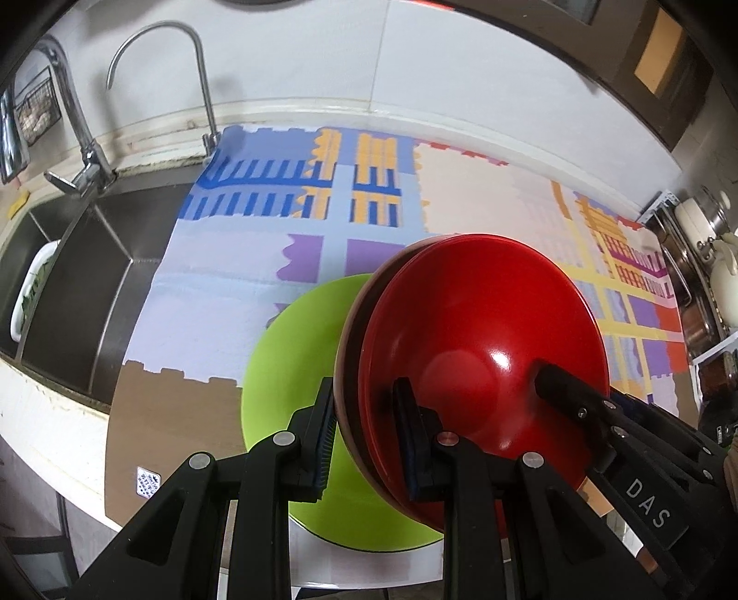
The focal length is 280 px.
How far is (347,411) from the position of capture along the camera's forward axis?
89 mm

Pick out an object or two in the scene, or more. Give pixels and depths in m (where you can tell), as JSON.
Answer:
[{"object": "steel sink", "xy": [83, 277]}, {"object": "lime green plate", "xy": [295, 365], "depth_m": 0.193}]

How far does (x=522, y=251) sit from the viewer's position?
0.11m

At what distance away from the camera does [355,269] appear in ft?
0.87

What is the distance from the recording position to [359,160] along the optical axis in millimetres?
348

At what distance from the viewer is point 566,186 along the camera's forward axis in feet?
1.36

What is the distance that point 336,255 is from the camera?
10.66 inches

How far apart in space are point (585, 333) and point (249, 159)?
1.355ft

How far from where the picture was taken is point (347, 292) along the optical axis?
0.23 m

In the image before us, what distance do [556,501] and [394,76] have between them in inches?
18.19

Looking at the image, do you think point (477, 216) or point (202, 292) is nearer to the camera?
point (202, 292)

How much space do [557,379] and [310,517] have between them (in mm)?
167

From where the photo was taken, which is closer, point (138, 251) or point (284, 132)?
point (138, 251)

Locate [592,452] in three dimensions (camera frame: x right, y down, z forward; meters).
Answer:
(0.103, 0.063, 0.087)

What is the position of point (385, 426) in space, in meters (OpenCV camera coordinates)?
(0.008, 0.045, 0.106)

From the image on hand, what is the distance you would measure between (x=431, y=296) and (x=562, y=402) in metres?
0.08

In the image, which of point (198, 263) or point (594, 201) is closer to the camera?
point (198, 263)

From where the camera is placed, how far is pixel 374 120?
35.9cm
